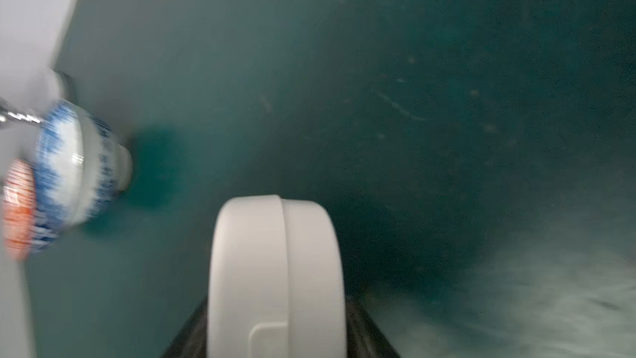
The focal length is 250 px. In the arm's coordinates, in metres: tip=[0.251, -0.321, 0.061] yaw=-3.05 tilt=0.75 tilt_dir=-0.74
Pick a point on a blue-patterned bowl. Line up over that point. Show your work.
Blue-patterned bowl: at (76, 171)
Spot straight below the gripper: (281, 312)
Error right in the image: about -0.210 m
Error up in the image: about 0.059 m
Image right, in the arm's axes = (cos(yaw), sin(yaw)) = (cos(-3.05), sin(-3.05)) = (-0.996, -0.091)
Image up, in the arm's axes = (-sin(yaw), cos(yaw)) = (0.091, -0.996)
Move = error right * image right + error up * image up = -0.210 * (-0.996, -0.091) + 0.059 * (0.091, -0.996) = (0.215, -0.040) m
Goal = tip + move = (0.251, -0.321) + (0.215, -0.040) = (0.466, -0.361) m
Distance to move = sqrt(0.215^2 + (-0.040)^2) = 0.219 m
Lined up before moving (within 0.02 m)? 0.219 >= 0.02, so no
